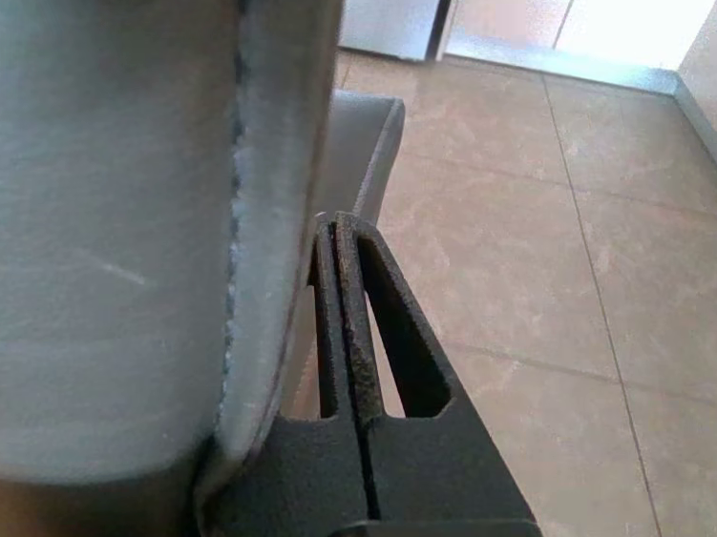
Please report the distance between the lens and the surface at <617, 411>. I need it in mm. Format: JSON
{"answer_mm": 975}
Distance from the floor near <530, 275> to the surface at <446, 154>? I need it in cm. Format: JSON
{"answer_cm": 37.3}
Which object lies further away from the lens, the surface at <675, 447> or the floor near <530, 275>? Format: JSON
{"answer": "floor near <530, 275>"}
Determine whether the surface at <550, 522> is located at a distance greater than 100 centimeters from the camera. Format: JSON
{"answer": false}
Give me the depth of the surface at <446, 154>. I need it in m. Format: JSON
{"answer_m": 1.394}
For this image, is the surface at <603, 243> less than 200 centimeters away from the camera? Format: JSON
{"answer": true}
